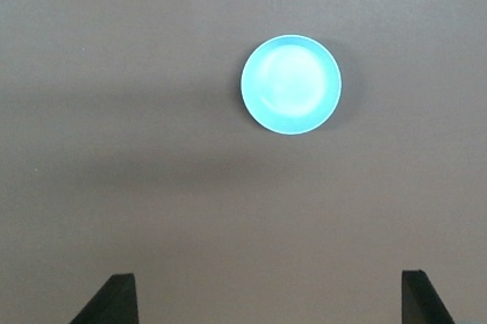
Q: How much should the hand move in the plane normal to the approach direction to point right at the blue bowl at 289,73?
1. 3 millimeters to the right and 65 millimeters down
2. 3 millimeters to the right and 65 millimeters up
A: 2
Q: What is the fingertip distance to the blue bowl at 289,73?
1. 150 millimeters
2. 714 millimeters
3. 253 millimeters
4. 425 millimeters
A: 4
